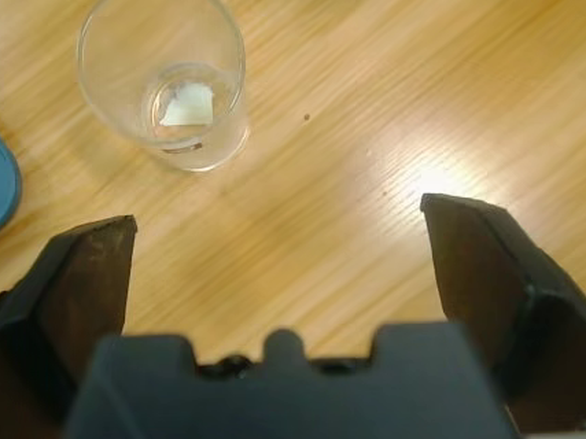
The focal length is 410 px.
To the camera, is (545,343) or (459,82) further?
(459,82)

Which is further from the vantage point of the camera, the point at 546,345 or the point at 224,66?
the point at 224,66

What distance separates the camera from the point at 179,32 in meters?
0.240

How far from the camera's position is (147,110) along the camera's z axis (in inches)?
9.91

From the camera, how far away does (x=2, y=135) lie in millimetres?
247

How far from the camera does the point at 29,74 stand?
249 millimetres

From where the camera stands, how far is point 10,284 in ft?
0.790

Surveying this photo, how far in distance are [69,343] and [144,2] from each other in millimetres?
167

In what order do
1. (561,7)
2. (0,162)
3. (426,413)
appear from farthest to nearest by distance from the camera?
1. (561,7)
2. (0,162)
3. (426,413)

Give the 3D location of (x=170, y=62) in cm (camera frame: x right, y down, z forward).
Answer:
(-7.5, -9.6, 25.1)

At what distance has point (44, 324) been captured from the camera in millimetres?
75

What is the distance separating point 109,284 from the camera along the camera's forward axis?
103 mm

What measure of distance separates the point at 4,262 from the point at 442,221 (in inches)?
10.04

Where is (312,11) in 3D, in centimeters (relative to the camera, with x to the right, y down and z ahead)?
(1.2, -12.8, 26.0)

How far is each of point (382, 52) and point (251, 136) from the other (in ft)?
0.316

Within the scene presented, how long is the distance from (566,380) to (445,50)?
9.37 inches

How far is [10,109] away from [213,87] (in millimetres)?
126

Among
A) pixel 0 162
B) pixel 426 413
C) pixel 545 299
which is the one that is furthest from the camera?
pixel 0 162

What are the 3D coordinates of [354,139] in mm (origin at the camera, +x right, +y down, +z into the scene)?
(38, -50, 258)

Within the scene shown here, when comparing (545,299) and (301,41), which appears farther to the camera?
(301,41)

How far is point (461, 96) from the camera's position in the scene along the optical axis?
0.263m

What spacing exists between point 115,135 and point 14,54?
0.080 meters

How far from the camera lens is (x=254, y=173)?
10.02 inches
